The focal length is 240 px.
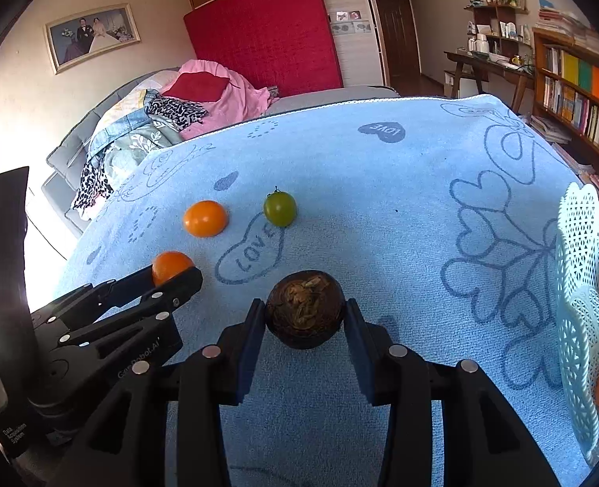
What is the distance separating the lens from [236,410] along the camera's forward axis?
12.0 centimetres

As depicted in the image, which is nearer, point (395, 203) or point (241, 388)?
point (241, 388)

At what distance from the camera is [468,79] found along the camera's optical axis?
166.8cm

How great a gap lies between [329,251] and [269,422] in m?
0.128

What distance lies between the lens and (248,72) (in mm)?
2473

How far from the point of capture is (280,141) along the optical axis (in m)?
0.335

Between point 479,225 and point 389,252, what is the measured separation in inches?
3.37

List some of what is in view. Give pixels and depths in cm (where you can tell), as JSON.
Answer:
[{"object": "white lattice basket", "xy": [582, 262]}, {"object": "blue towel", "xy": [384, 192], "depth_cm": 21.2}, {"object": "dark brown round fruit", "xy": [304, 309], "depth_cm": 10.8}]

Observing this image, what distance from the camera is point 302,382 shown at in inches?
4.93

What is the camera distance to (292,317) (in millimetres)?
109

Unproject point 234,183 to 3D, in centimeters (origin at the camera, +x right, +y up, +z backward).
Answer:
(-7.9, 7.3, -28.0)

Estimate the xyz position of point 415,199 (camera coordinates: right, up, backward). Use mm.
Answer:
(103, 39, -196)

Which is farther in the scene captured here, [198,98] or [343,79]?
[343,79]

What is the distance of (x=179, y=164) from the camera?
37.0cm

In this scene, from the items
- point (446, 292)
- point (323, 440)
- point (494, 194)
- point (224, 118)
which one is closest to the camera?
point (323, 440)

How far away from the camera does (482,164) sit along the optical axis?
201mm

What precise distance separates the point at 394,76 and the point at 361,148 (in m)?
4.970

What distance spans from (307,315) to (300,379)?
0.169 feet
